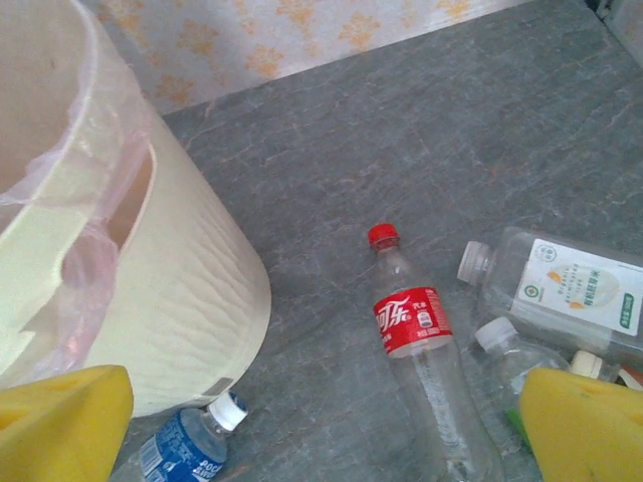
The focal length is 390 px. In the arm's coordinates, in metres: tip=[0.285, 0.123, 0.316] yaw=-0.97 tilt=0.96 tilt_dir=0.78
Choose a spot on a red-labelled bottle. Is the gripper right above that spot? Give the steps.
Red-labelled bottle: at (414, 321)
Going straight down, the gripper lands at: (411, 427)
Offset right in the picture ≈ 0.015 m
Offset up in the picture ≈ 0.080 m
Picture right, in the arm's axes = (cos(yaw), sin(yaw)) = (cos(-0.97), sin(-0.97)) = (0.565, -0.825)
Picture up, in the arm's axes = (-sin(yaw), cos(yaw)) = (0.825, 0.565)
Move = offset right * picture right + offset up * picture up = 0.015 * (0.565, -0.825) + 0.080 * (0.825, 0.565) = (0.074, 0.033) m
Target = tip + move = (0.285, 0.123) + (0.074, 0.033) = (0.359, 0.156) m
Distance to move = sqrt(0.074^2 + 0.033^2) = 0.081 m
Lined up (within 0.02 m)? 0.081 >= 0.02, so no
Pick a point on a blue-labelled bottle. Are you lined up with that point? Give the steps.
Blue-labelled bottle: at (186, 447)
Going straight down, the gripper lands at: (411, 427)
Offset right in the picture ≈ -0.183 m
Offset up in the picture ≈ -0.015 m
Picture right, in the arm's axes = (cos(yaw), sin(yaw)) = (cos(-0.97), sin(-0.97)) = (0.565, -0.825)
Picture up, in the arm's axes = (-sin(yaw), cos(yaw)) = (0.825, 0.565)
Move = offset right * picture right + offset up * picture up = -0.183 * (0.565, -0.825) + (-0.015) * (0.825, 0.565) = (-0.116, 0.142) m
Target = tip + move = (0.285, 0.123) + (-0.116, 0.142) = (0.169, 0.265) m
Distance to move = sqrt((-0.116)^2 + 0.142^2) = 0.183 m
Lined up (within 0.02 m)? 0.183 >= 0.02, so no
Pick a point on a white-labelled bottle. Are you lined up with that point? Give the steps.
White-labelled bottle: at (563, 286)
Going straight down, the gripper lands at: (411, 427)
Offset right in the picture ≈ 0.140 m
Offset up in the picture ≈ 0.104 m
Picture right, in the arm's axes = (cos(yaw), sin(yaw)) = (cos(-0.97), sin(-0.97)) = (0.565, -0.825)
Picture up, in the arm's axes = (-sin(yaw), cos(yaw)) = (0.825, 0.565)
Move = offset right * picture right + offset up * picture up = 0.140 * (0.565, -0.825) + 0.104 * (0.825, 0.565) = (0.165, -0.057) m
Target = tip + move = (0.285, 0.123) + (0.165, -0.057) = (0.450, 0.066) m
Distance to move = sqrt(0.165^2 + (-0.057)^2) = 0.175 m
Lined up (within 0.02 m)? 0.175 >= 0.02, so no
